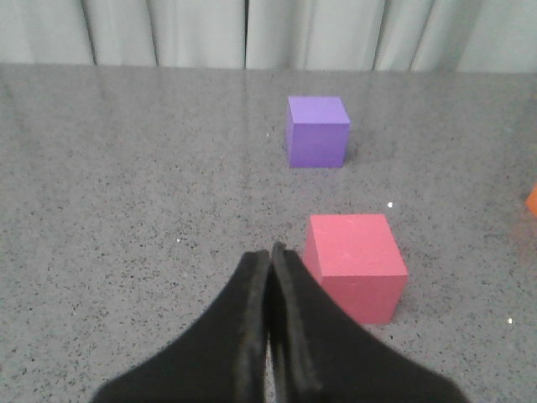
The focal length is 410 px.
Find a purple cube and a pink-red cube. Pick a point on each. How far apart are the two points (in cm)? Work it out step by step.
Purple cube: at (317, 119), depth ≈ 43.6 cm
Pink-red cube: at (353, 258), depth ≈ 28.9 cm
Gap across the image ≈ 12.0 cm
Depth gap = 43.6 − 28.9 = 14.7 cm
Distance = √(gap across the image² + depth gap²) = √(12.0² + 14.7²) = 19.0 cm
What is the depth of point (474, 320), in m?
0.323
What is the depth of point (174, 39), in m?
0.651
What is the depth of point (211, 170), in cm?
45.8
